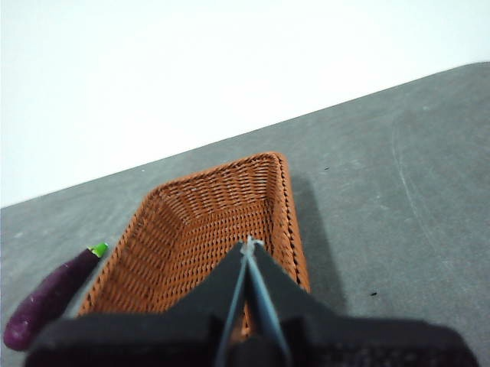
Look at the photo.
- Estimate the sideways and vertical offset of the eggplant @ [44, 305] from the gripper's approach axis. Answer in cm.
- In the end effector's frame, pointing the fingers straight at the eggplant @ [44, 305] calls for a shift of 22.5 centimeters to the left and 19.0 centimeters down.
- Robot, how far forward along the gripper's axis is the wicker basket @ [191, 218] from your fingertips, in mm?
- Close to 308 millimeters.
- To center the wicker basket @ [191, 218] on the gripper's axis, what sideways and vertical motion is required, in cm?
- The alignment correction needed for the wicker basket @ [191, 218] in gripper coordinates is 8.0 centimeters to the left and 14.4 centimeters down.
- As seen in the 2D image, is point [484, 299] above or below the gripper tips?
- In the 2D image, point [484, 299] is below the gripper tips.
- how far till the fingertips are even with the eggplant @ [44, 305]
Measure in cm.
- That'd be 18.9 centimeters.
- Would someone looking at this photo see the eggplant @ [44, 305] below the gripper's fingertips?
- Yes.
